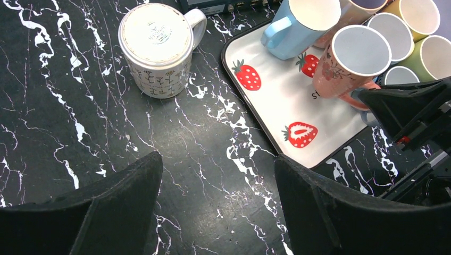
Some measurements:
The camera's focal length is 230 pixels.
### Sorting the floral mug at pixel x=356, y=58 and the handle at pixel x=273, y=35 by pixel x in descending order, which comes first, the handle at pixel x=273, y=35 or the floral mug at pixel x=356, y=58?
the floral mug

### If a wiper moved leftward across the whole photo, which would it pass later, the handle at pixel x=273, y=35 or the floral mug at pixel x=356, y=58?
the handle

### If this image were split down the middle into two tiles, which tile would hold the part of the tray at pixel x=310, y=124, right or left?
right

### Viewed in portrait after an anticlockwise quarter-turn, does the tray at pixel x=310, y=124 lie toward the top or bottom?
top

